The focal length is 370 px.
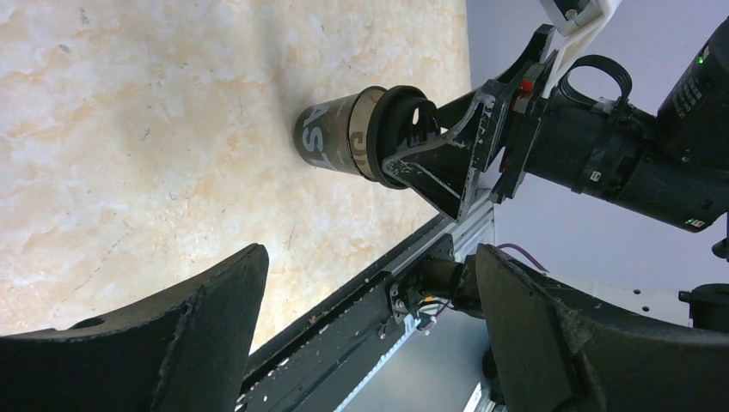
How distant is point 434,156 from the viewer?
0.26m

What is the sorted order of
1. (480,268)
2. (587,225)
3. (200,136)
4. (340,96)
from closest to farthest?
1. (480,268)
2. (200,136)
3. (340,96)
4. (587,225)

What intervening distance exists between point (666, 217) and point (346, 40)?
0.36m

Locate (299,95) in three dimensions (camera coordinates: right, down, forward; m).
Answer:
(-0.075, -0.117, 0.392)

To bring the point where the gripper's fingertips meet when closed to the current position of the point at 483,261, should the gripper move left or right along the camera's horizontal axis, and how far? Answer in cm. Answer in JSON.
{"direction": "right", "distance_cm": 4.2}

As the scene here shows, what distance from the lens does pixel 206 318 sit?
9.4 cm

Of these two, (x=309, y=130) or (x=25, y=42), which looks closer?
(x=25, y=42)

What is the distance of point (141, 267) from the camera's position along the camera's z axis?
28.8cm

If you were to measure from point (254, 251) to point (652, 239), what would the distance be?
78.4 centimetres

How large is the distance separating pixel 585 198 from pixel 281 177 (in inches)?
24.34

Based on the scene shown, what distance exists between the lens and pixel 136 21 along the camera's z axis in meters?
0.27

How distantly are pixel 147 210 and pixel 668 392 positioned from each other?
1.048 ft

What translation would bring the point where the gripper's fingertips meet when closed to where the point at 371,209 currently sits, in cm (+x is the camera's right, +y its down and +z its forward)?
(0.2, -1.4, 35.8)

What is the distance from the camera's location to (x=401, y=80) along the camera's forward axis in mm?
533

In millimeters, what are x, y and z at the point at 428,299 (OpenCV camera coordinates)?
(97, 156, 622)

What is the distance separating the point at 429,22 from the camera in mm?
576

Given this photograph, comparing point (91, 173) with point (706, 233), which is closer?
point (91, 173)

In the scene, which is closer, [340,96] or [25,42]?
[25,42]

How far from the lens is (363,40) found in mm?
461

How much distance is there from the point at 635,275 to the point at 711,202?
0.63m

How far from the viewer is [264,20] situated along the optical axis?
0.35 meters

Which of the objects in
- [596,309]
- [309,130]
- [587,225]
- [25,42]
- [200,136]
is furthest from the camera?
[587,225]

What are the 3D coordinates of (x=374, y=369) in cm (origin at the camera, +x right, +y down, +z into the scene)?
(0.5, 23.7, 53.7)

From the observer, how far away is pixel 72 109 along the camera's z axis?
0.24 meters

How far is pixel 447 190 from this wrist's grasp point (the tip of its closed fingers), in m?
0.14

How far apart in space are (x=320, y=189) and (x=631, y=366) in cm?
38.5

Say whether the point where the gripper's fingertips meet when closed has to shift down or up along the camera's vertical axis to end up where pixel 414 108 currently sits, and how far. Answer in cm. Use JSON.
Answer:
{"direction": "up", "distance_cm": 9.9}
